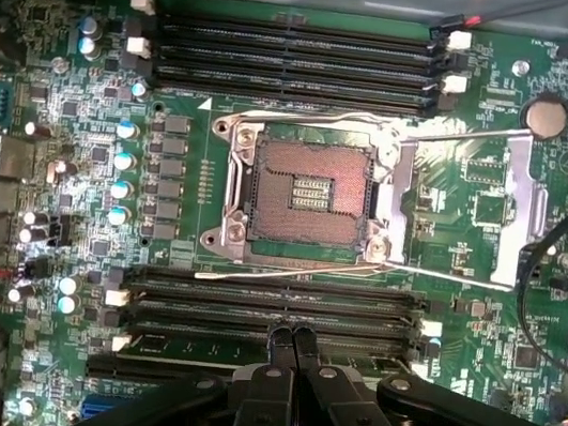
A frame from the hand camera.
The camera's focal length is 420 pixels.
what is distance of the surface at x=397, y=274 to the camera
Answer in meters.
Maybe 0.216 m.
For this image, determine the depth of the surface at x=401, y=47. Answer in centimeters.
Roughly 21.1 cm from the viewpoint.
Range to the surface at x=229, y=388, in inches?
Looks like 4.1 in.
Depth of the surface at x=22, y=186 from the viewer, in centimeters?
The depth is 20.1 cm.
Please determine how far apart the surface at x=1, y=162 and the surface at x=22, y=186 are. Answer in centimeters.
The distance is about 2.9 cm.
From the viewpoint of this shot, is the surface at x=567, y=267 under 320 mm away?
yes
